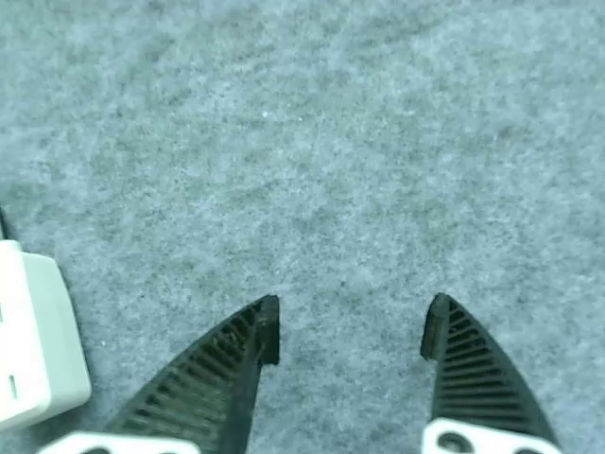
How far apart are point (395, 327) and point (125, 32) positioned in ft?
0.453

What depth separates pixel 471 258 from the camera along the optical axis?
13.3 cm

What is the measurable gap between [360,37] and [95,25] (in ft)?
0.312

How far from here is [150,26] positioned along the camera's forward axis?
0.498 feet

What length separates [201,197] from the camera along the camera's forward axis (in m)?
0.142

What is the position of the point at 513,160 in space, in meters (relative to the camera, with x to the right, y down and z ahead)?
(0.063, -0.021, 0.136)

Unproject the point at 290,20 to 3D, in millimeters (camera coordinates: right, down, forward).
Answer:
(-8, -72, 148)

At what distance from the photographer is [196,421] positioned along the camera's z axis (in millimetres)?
76

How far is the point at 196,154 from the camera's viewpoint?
144 millimetres

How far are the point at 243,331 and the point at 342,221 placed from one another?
5.3 centimetres

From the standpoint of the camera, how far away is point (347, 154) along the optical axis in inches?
5.53

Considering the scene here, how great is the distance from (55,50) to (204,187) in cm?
7.7

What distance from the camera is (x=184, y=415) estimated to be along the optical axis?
0.076m

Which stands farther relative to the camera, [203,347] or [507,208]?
[507,208]

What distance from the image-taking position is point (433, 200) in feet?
0.448

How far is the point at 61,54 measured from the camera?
153mm

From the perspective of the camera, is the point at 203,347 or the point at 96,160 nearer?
the point at 203,347

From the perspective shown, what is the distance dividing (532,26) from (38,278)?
17.7cm

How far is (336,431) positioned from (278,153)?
0.090 meters

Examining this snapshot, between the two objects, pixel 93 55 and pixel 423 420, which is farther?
pixel 93 55

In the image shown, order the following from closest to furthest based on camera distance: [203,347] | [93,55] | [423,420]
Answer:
1. [203,347]
2. [423,420]
3. [93,55]

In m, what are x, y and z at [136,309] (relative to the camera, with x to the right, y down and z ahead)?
(-0.058, 0.027, 0.139)

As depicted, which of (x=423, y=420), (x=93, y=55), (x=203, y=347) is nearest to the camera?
(x=203, y=347)
